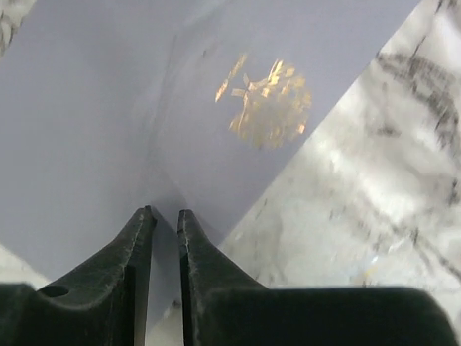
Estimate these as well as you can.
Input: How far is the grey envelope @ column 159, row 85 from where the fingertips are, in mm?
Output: 51mm, roughly.
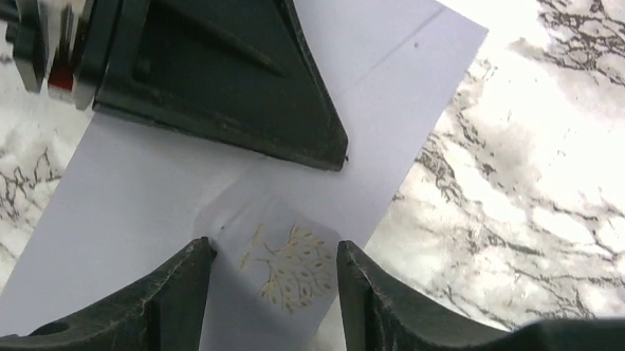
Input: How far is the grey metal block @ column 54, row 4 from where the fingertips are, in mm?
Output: 102mm, roughly.
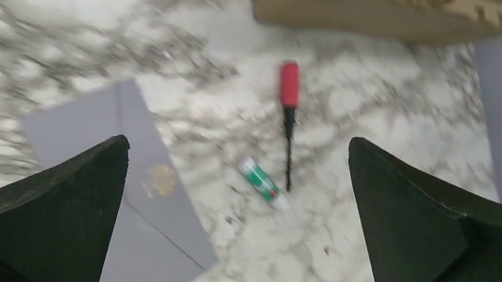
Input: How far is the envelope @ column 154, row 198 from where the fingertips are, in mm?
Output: 258mm, roughly.
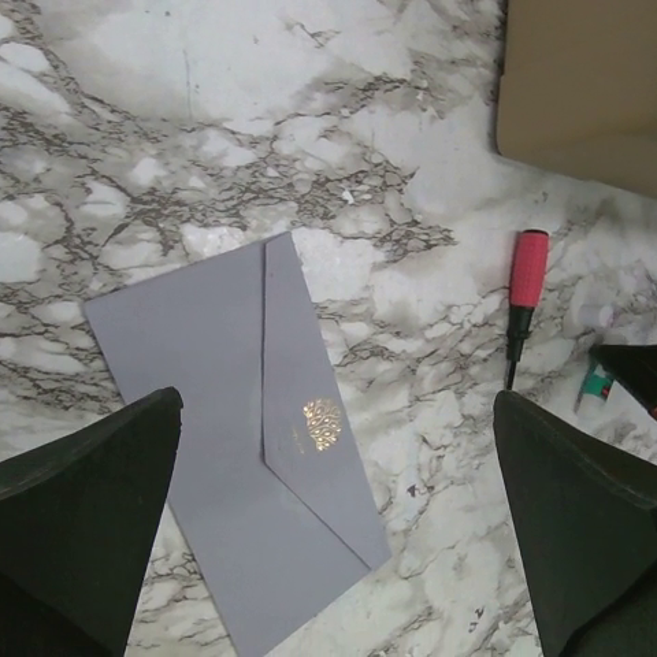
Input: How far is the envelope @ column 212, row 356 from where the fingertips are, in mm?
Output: 143mm, roughly.
